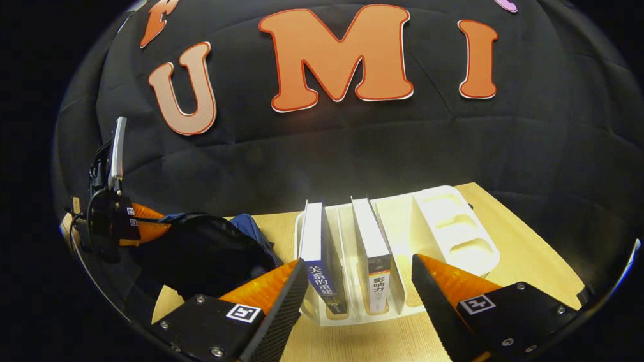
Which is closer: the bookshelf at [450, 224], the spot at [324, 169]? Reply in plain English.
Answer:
The bookshelf at [450, 224] is closest.
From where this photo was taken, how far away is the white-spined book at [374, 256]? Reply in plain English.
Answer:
About 231 mm from the camera.
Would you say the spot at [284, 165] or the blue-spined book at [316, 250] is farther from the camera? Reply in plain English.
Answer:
The spot at [284, 165] is more distant.
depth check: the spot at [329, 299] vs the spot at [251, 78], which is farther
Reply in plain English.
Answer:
That's the spot at [251, 78].
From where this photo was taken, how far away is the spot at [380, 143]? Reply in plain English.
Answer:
The spot at [380, 143] sits about 548 mm away.
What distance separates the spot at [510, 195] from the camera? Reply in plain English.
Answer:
It's about 619 mm away.
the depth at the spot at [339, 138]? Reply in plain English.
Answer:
543 mm.
